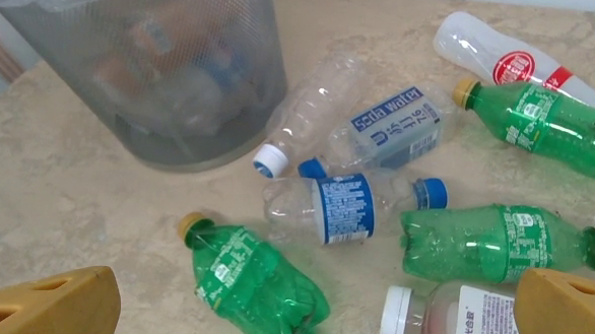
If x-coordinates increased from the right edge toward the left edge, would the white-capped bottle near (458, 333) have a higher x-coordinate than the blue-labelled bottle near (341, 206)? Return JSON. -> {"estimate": "no"}
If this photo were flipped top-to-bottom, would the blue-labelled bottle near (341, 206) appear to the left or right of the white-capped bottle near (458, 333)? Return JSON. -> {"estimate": "left"}
